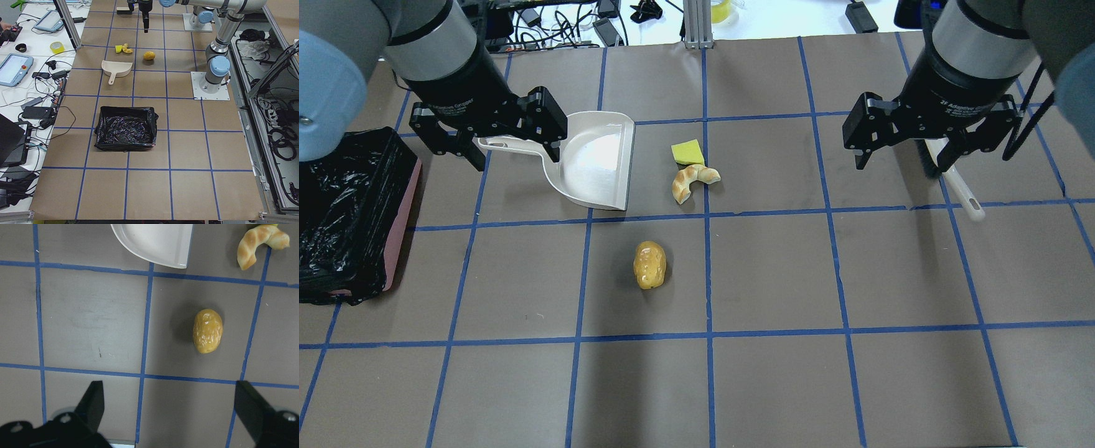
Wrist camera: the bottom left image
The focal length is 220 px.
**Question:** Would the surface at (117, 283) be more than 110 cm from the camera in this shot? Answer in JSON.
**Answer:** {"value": false}

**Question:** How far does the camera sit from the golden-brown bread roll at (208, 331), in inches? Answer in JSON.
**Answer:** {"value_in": 17.0}

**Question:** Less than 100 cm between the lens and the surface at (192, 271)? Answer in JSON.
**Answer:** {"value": true}

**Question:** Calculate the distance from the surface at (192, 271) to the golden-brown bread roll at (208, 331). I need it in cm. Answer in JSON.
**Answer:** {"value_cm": 12.9}

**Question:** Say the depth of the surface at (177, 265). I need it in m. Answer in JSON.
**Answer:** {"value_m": 0.430}

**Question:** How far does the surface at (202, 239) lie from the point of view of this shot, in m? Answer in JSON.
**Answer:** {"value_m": 0.434}

